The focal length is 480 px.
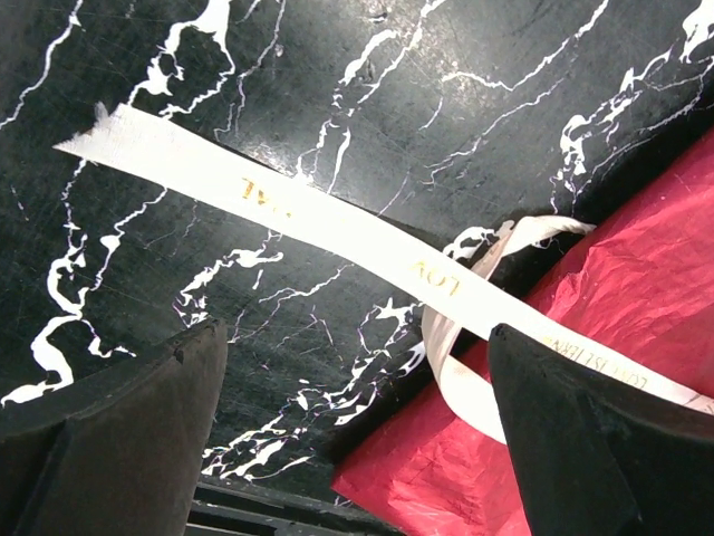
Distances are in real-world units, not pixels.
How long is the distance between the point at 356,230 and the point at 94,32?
0.123m

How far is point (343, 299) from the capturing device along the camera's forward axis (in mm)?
244

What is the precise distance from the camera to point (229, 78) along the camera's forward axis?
0.578 ft

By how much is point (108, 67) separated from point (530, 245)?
8.09 inches

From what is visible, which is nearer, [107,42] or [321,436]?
[107,42]

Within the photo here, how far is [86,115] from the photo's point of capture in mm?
171

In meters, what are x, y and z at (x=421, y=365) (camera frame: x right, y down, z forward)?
(0.038, 0.058, 0.285)

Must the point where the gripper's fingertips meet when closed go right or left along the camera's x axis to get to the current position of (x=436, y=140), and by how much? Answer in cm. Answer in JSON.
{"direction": "right", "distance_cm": 3.5}

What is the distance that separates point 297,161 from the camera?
199 millimetres

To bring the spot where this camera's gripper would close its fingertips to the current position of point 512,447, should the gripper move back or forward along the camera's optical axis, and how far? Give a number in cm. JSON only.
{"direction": "back", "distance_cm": 2.6}

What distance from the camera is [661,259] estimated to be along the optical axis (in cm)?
24.1

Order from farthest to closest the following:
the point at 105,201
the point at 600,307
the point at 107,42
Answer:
the point at 600,307, the point at 105,201, the point at 107,42

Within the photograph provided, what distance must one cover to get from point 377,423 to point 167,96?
0.223 meters

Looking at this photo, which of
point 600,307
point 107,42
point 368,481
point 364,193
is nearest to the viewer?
point 107,42

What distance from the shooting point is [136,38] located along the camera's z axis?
163 millimetres

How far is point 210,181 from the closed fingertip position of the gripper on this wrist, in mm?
91

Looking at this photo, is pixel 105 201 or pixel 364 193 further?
pixel 364 193

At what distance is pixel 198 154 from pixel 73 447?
138 mm

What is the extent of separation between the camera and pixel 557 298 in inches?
9.55

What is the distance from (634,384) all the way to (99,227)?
295 mm

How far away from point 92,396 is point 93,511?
19 millimetres

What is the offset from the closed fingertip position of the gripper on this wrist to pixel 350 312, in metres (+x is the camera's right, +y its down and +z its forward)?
(-0.003, 0.004, 0.101)

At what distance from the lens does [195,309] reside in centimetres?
22.7

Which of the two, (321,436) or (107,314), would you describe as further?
(321,436)

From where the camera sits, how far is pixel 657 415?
0.075 metres

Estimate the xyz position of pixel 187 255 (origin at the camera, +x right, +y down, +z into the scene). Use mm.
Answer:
(-73, -6, 210)

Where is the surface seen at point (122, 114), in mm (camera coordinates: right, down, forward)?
(-84, -55, 174)
